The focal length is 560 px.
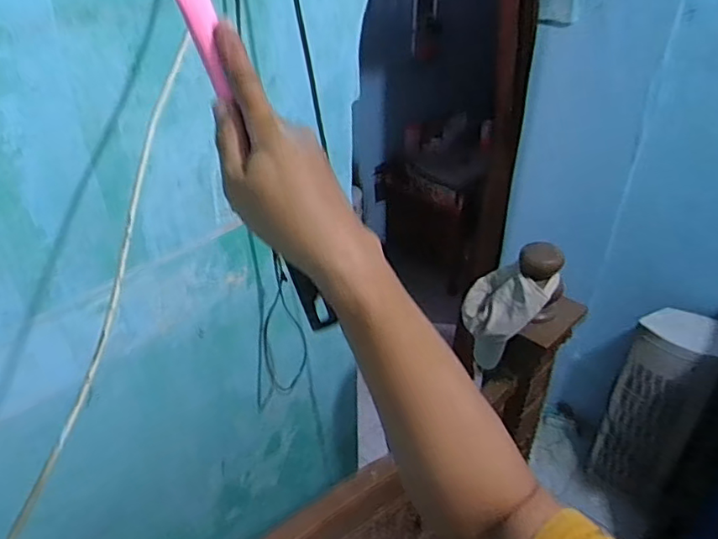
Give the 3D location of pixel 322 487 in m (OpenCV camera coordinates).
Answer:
(-0.106, 0.641, 1.633)

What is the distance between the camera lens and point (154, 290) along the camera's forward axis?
1.052 meters

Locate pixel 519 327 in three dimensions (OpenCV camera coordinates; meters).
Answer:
(0.319, 0.114, 1.105)

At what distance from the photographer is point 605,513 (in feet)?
7.597

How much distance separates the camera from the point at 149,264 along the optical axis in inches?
40.00

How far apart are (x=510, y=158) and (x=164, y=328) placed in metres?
1.549

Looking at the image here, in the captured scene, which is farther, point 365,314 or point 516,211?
point 516,211

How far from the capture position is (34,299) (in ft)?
2.917

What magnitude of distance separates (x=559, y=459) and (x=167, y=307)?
6.256ft

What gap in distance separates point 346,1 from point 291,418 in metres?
1.036

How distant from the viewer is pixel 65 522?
1.136 m

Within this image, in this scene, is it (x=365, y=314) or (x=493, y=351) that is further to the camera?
(x=493, y=351)

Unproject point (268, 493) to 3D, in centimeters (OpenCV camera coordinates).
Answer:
(-25.7, 63.4, 157.1)

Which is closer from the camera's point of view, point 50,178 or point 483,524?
point 483,524

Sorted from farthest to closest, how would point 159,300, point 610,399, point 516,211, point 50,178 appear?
1. point 516,211
2. point 610,399
3. point 159,300
4. point 50,178

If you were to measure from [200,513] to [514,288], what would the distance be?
975 mm

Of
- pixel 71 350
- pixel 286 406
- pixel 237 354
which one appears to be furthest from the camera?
pixel 286 406

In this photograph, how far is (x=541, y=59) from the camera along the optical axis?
194.8cm

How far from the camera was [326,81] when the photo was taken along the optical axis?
1182 mm

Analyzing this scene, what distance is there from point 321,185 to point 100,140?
0.652 metres

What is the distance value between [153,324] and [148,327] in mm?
12

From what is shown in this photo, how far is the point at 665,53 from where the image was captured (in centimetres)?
170.8

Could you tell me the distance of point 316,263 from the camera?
344 millimetres
